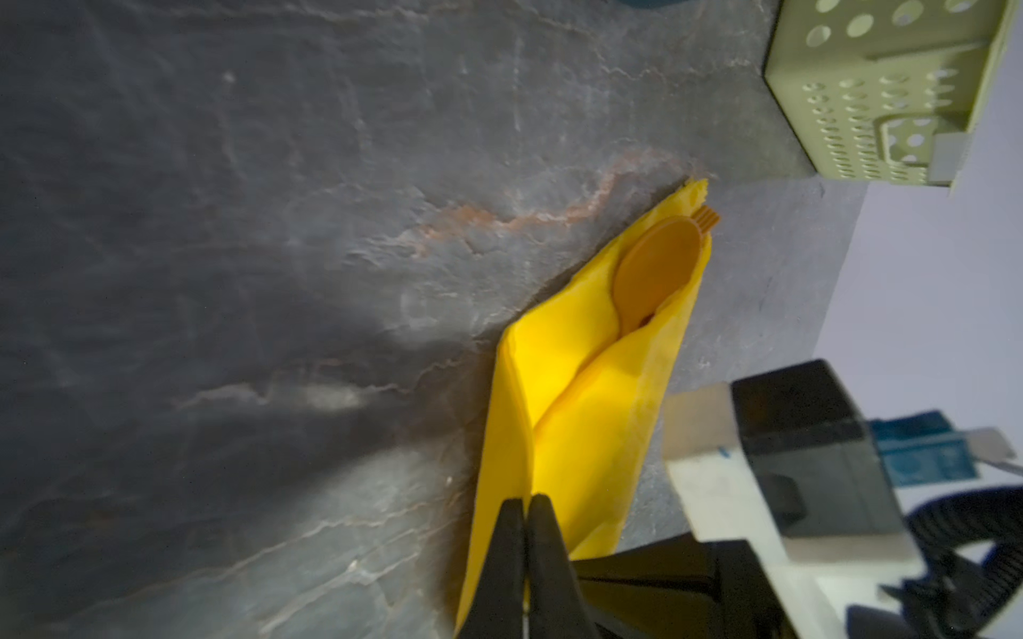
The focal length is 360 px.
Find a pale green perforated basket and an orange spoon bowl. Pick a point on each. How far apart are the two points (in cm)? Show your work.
Pale green perforated basket: pixel (886, 93), depth: about 18.1 cm
Orange spoon bowl: pixel (657, 271), depth: about 15.0 cm
Offset in the image plane: about 15.5 cm
Depth offset = 18.1 - 15.0 = 3.1 cm
Straight-line distance = sqrt(offset in the image plane^2 + depth offset^2) = sqrt(15.5^2 + 3.1^2) = 15.8 cm
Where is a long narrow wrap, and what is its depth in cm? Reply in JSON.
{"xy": [586, 420], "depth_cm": 14.8}
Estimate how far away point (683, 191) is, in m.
0.166
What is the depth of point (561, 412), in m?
0.138
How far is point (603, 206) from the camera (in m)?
0.140
